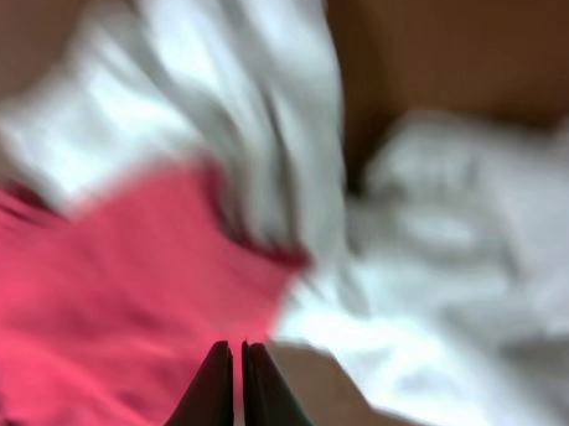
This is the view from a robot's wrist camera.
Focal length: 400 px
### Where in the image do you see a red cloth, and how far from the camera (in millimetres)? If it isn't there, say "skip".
<39, 315>, 203 millimetres

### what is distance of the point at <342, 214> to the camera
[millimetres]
173 millimetres.

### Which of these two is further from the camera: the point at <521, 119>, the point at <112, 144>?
The point at <112, 144>.

